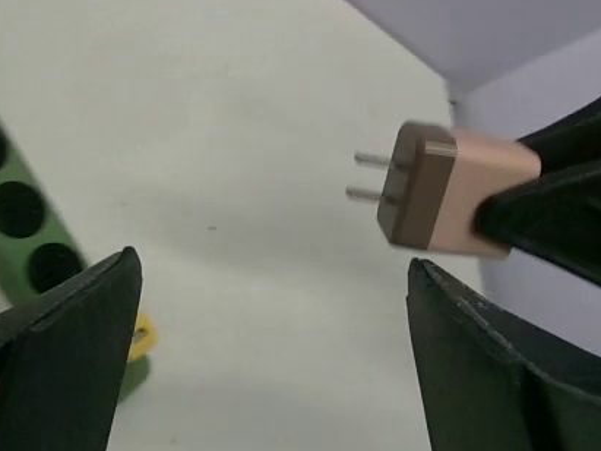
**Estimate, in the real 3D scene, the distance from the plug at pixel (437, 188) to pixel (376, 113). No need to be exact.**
about 0.62 meters

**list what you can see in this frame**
A pinkish two-pronged plug, a green piece with round black spots, a small yellow item, a pale surface, two dark gripper fingers and black finger-like parts at the right.

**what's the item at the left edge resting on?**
The green piece with round black spots is on the pale surface.

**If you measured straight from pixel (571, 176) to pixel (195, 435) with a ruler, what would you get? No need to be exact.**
about 0.35 meters

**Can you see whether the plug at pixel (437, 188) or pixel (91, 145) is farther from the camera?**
pixel (91, 145)

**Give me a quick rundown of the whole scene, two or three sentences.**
A pinkish two-pronged plug is at the right, with black finger-like parts against it and its prongs pointing left. Below is a pale, mostly bare surface, with a green piece with round black spots and a bit of yellow at the left. Two dark gripper fingers come in from the bottom corners.

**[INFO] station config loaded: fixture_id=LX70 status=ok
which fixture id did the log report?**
The log reports fixture id LX70.

